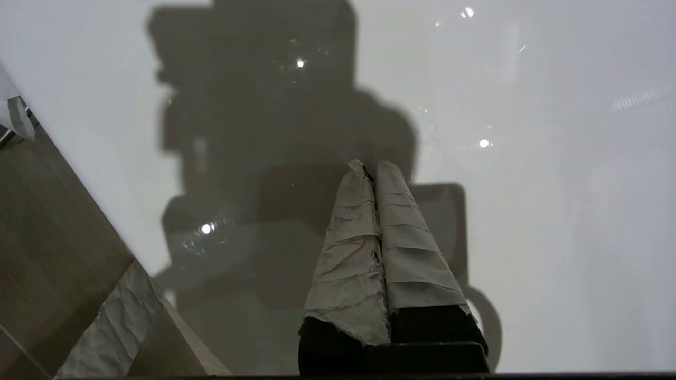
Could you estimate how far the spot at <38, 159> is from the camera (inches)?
I'd estimate 21.2 in.
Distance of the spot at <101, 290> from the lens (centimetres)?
59.2 cm or so.
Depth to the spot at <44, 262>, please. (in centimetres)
About 49.2 cm from the camera.
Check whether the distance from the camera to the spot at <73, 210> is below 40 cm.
no
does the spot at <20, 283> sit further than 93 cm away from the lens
no
